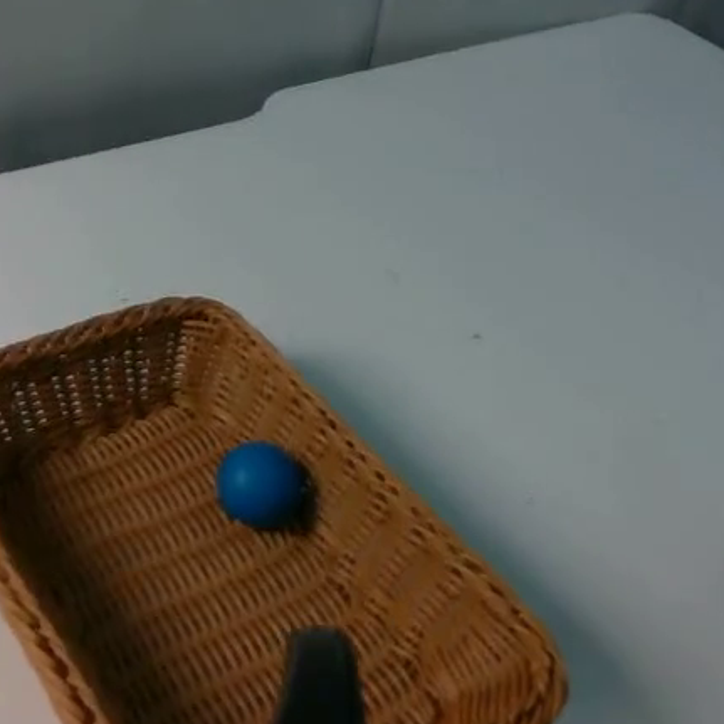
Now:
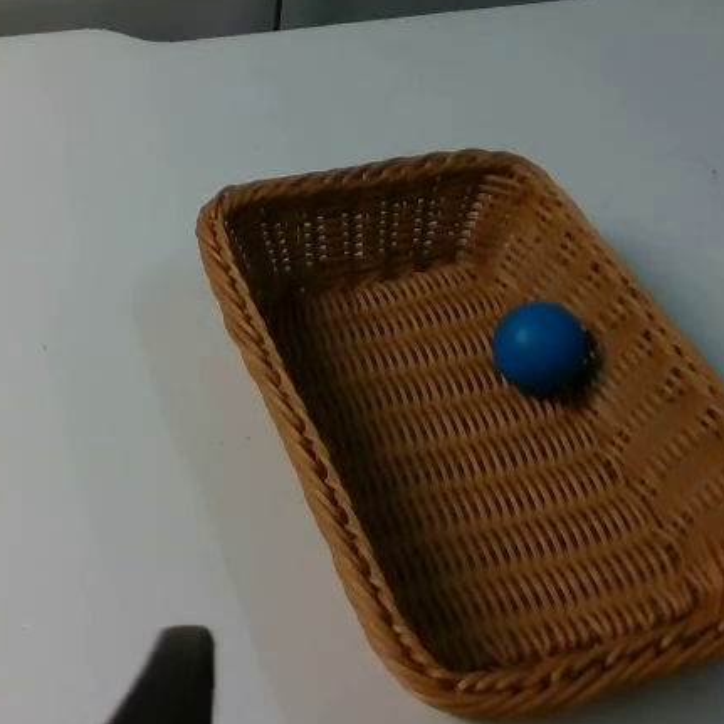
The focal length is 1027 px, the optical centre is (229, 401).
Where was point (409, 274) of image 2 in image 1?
[130, 423]
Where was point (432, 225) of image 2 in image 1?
[144, 373]
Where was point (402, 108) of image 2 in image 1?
[102, 248]
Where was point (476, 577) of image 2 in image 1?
out of view
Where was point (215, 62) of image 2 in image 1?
out of view
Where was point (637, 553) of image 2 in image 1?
[379, 675]
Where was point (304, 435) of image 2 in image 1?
[40, 633]
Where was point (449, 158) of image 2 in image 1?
[146, 310]
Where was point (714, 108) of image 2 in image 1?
[385, 214]
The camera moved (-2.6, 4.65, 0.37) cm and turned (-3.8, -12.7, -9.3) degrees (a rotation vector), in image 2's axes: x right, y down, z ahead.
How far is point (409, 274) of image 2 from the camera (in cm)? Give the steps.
In image 1: (130, 423)
Lens distortion: small
Without the rotation = (130, 423) rotated by (3.8, 12.7, 9.3) degrees = (361, 357)
Parallax in y = 357 - 274 = 83 px
Pixels from centre = 357 - 401 = -44 px
Depth = (focal length * move down - pixels from centre * move ahead) / parallax = (1027 * 4.65 - (-44) * 0.37) / 83 = (4775.55 - (-16.28)) / 83 = 4791.83 / 83 = 57.7 cm
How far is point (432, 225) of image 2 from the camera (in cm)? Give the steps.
In image 1: (144, 373)
Lens distortion: small
Without the rotation = (144, 373) rotated by (3.8, 12.7, 9.3) degrees = (383, 309)
Parallax in y = 309 - 225 = 84 px
Pixels from centre = 309 - 401 = -92 px
Depth = (focal length * move down - pixels from centre * move ahead) / parallax = (1027 * 4.65 - (-92) * 0.37) / 84 = (4775.55 - (-34.04)) / 84 = 4809.59 / 84 = 57.3 cm
